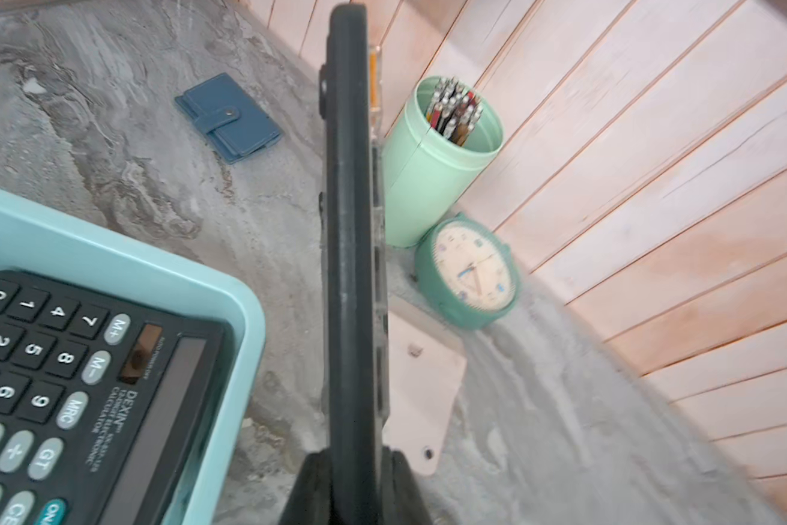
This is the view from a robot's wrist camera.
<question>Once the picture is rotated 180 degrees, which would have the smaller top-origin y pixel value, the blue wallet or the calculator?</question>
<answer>the calculator</answer>
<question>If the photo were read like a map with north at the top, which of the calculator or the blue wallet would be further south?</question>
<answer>the calculator</answer>
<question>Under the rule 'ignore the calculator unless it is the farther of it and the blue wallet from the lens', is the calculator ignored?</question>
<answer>yes</answer>
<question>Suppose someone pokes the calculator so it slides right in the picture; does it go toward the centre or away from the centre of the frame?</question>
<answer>toward the centre</answer>
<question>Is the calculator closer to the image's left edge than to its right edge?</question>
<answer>yes</answer>
